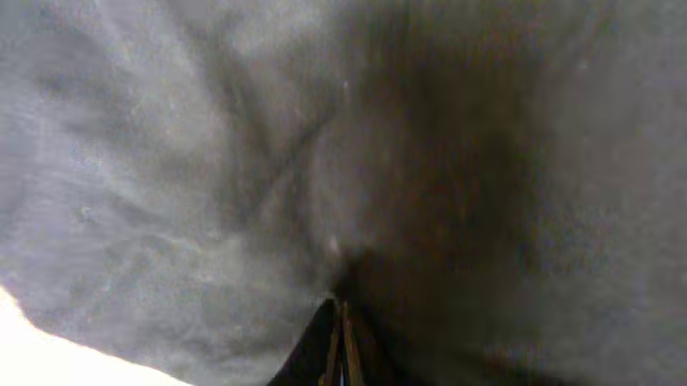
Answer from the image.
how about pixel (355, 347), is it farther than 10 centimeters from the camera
no
